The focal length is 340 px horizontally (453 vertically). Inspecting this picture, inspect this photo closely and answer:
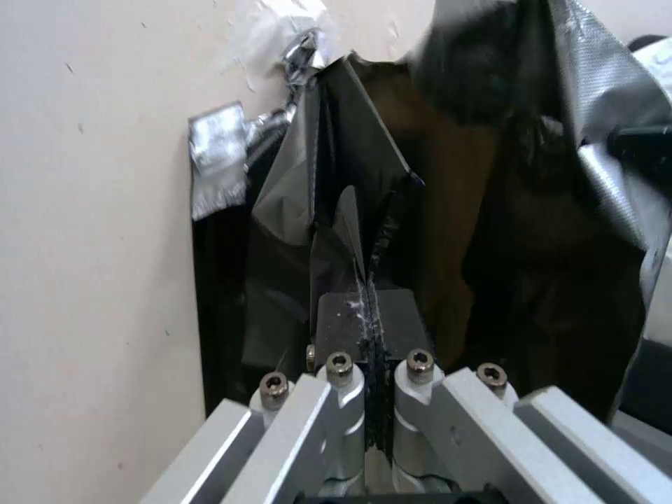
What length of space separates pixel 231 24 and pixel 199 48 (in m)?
0.043

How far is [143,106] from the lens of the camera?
1.167ft

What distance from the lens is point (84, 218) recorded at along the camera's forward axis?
13.55 inches

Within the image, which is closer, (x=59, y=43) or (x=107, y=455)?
(x=59, y=43)

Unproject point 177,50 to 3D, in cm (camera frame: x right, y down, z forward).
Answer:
(-17.1, -16.6, 36.4)

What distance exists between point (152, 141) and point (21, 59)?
0.371ft

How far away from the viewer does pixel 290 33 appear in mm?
417

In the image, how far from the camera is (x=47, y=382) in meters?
0.349

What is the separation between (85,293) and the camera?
35.4 cm

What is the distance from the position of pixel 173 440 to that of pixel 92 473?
0.276 ft

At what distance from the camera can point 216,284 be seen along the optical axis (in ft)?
1.323

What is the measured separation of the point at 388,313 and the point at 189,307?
34.3 cm

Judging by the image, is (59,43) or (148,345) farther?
(148,345)

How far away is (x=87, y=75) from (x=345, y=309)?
1.146ft

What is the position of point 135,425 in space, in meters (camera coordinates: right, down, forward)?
(-0.235, 0.147, 0.397)

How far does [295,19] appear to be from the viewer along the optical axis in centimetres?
41.9

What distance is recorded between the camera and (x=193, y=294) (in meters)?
0.408

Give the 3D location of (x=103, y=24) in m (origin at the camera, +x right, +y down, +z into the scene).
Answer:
(-0.228, -0.170, 0.330)

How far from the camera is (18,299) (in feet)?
1.079

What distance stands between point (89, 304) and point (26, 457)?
13.1cm
